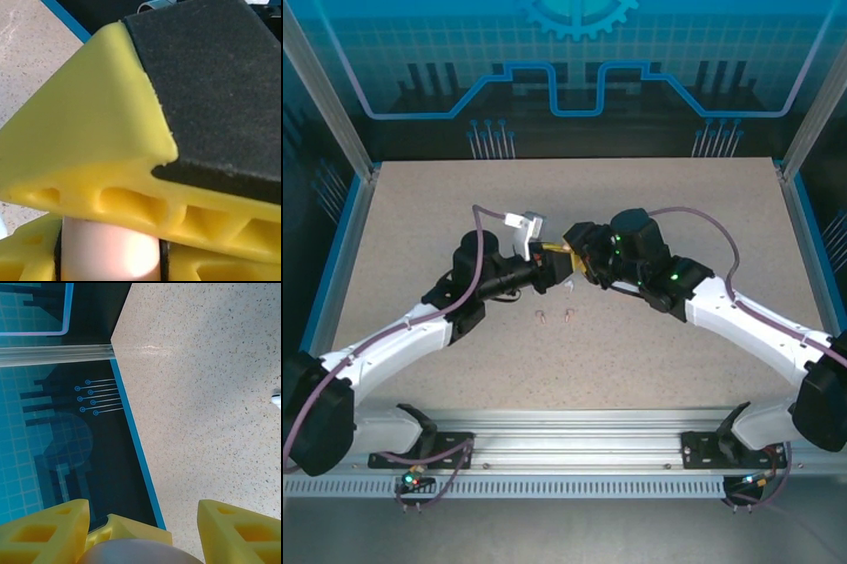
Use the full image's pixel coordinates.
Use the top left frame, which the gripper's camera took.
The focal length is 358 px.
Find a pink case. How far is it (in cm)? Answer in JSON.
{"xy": [113, 271], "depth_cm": 6.2}
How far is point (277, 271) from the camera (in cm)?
6.3
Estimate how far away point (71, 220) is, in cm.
6.8
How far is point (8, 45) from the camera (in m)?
0.577
